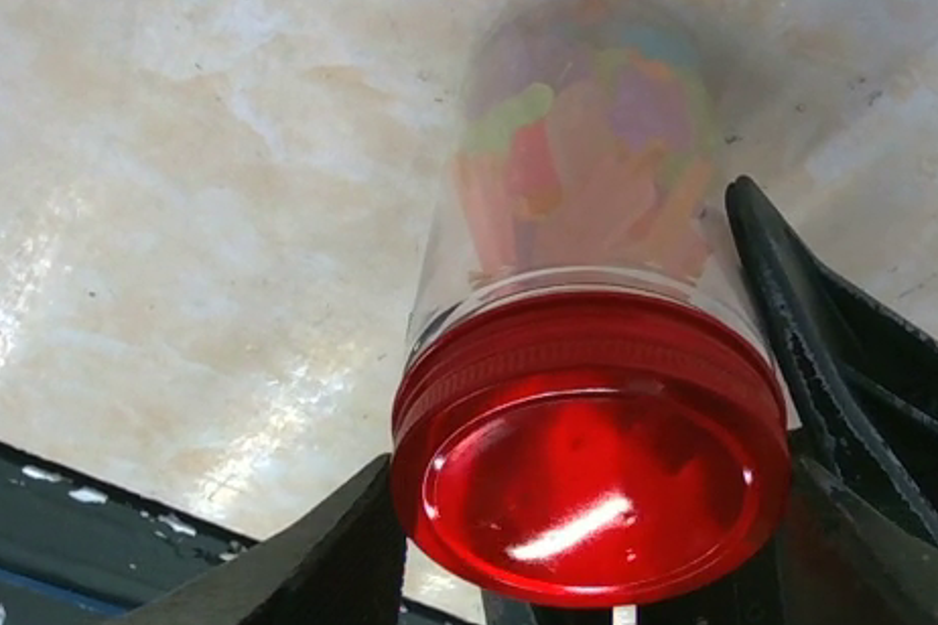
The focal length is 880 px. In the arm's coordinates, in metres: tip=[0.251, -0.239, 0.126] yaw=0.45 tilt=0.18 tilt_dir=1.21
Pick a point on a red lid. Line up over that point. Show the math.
Red lid: pixel (589, 473)
Going straight down, the gripper lands at: (540, 148)
Gap right in the image: about -0.003 m
Gap up in the image: about 0.015 m (as if seen from straight overhead; perspective puts the point's pixel below the landing spot)
Image right, in the arm's axes = (cos(yaw), sin(yaw)) = (cos(0.45), sin(0.45)) = (0.900, 0.435)
Image up, in the arm's axes = (-sin(yaw), cos(yaw)) = (-0.435, 0.900)
Move = gap right * image right + gap up * image up = -0.003 * (0.900, 0.435) + 0.015 * (-0.435, 0.900) = (-0.009, 0.012) m
Target = tip + move = (0.251, -0.239) + (-0.009, 0.012) = (0.242, -0.227) m
Length of the move = sqrt((-0.009)^2 + 0.012^2) = 0.015 m
Lined up already (within 0.02 m)? 0.015 < 0.02, so yes
